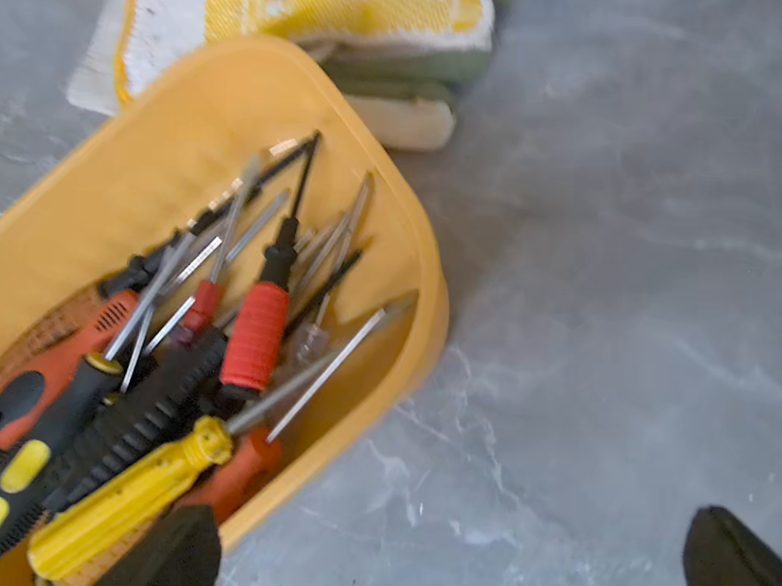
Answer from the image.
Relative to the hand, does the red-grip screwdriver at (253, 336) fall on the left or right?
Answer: left
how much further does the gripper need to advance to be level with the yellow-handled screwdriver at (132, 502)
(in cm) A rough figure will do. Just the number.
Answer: 7
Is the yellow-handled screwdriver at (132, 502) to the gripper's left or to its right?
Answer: left
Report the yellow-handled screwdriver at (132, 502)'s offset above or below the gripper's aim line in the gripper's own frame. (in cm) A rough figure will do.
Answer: down by 8
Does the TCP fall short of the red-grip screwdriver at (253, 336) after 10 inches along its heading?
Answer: no
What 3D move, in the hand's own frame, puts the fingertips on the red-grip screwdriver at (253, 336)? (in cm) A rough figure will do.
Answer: left by 8, down by 4, forward by 11
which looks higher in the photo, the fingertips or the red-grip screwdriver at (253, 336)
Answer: the red-grip screwdriver at (253, 336)
